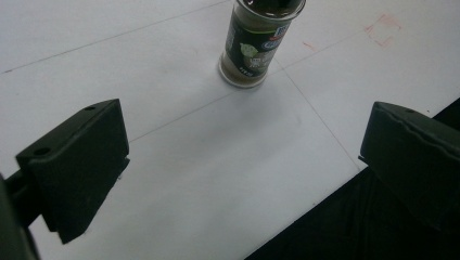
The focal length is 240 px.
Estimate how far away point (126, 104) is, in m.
0.177
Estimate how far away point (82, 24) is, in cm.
19.7
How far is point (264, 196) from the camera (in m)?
0.167
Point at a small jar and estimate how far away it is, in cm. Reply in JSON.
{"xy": [263, 17], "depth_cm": 12.9}
